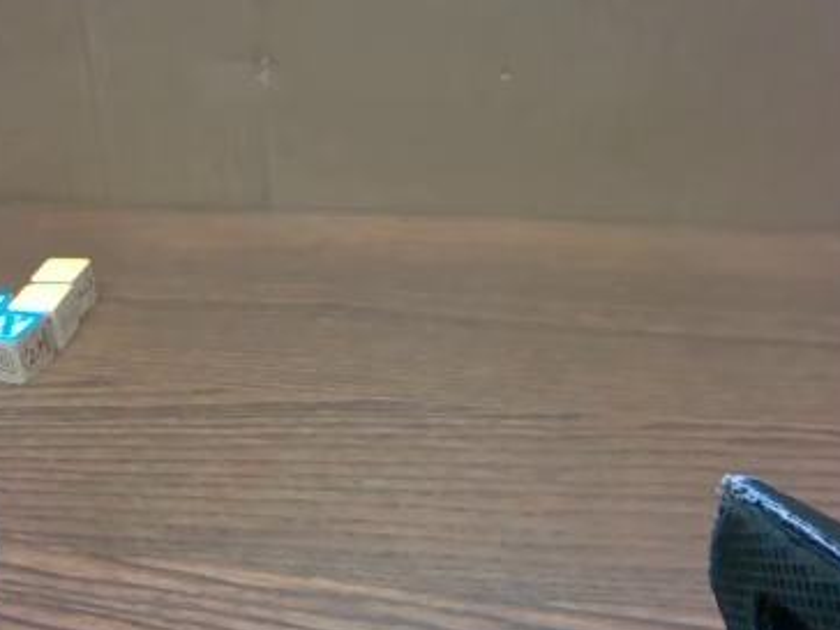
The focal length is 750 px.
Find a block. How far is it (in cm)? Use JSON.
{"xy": [12, 340], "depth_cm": 42.0}
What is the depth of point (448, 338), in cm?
46.5
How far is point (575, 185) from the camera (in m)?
0.606
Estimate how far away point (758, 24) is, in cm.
53.4
